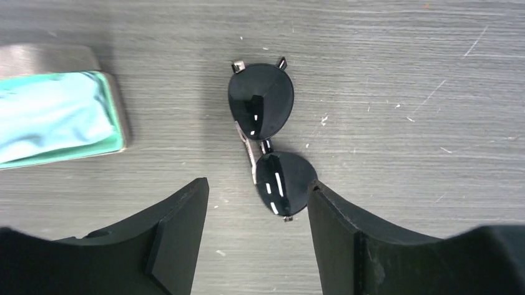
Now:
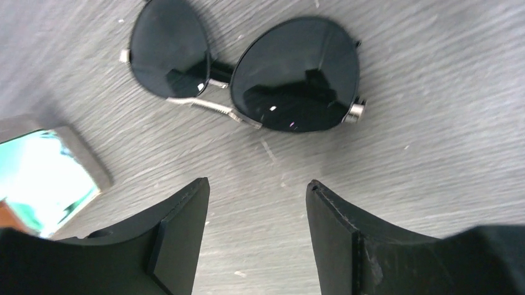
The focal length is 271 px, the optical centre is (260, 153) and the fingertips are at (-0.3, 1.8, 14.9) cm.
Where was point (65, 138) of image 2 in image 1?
[110, 88]
